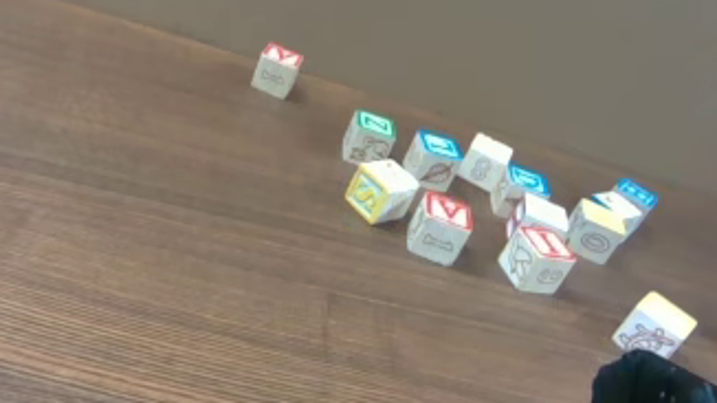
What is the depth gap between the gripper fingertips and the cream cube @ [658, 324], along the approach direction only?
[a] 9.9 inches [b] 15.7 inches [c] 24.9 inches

[a] 9.9 inches

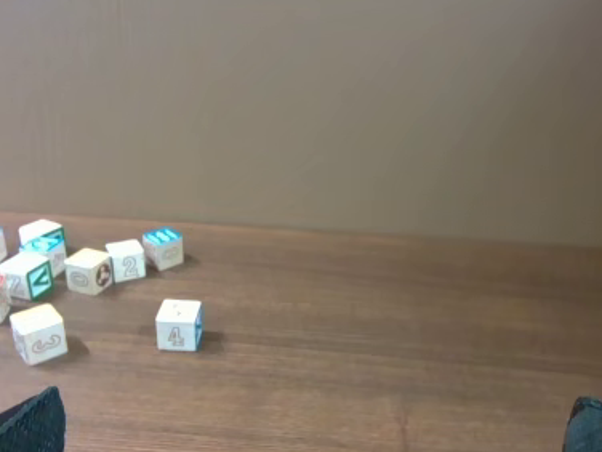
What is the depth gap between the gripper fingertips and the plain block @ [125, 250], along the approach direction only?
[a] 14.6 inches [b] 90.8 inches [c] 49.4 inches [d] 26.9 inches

[a] 14.6 inches

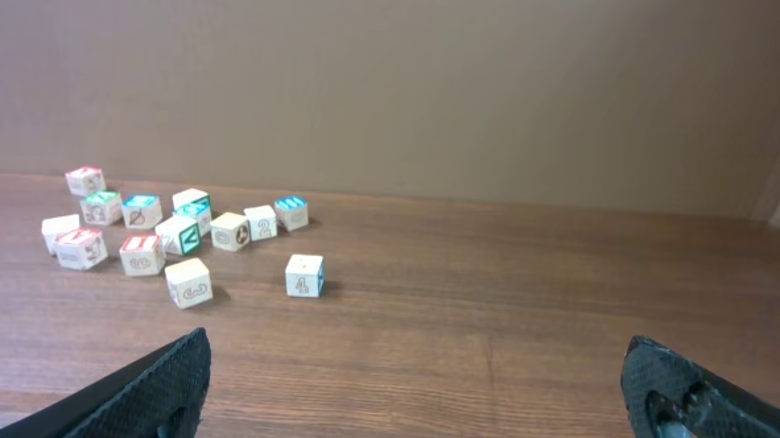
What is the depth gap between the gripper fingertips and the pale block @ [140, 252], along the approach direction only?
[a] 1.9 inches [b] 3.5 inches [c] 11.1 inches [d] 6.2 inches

[c] 11.1 inches

